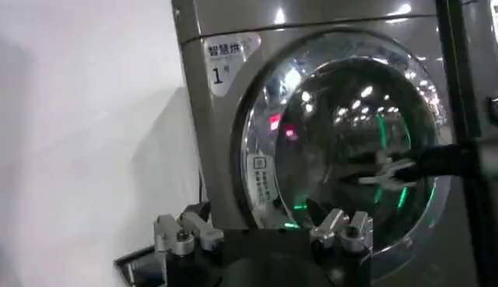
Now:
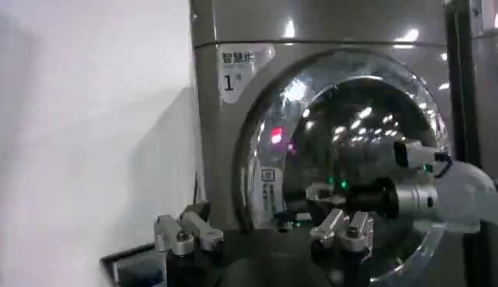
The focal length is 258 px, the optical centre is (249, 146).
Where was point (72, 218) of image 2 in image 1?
[82, 226]
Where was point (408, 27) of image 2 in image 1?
[397, 0]
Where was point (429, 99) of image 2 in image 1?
[422, 72]
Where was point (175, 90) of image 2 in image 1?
[170, 90]
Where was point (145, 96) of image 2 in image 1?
[140, 99]
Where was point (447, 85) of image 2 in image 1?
[440, 58]
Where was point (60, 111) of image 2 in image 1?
[58, 122]
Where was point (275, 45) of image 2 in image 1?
[260, 33]
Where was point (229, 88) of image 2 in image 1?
[218, 81]
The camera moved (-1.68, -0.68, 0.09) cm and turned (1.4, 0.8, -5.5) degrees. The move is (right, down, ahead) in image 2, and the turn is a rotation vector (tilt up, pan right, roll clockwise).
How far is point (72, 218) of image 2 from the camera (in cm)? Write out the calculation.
In image 1: (82, 226)
Lens distortion: small
Corrected for the turn = (82, 226) rotated by (-1.4, -0.8, 5.5) degrees = (68, 217)
Shift in x = 68 − 72 = -4 px, too small to triangulate
Estimated depth ≈ 91.0 cm
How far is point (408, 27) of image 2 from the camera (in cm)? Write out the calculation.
In image 1: (397, 0)
Lens distortion: small
Corrected for the turn = (397, 0) rotated by (-1.4, -0.8, 5.5) degrees = (403, 24)
Shift in x = 403 − 408 = -5 px, too small to triangulate
Estimated depth ≈ 64.2 cm
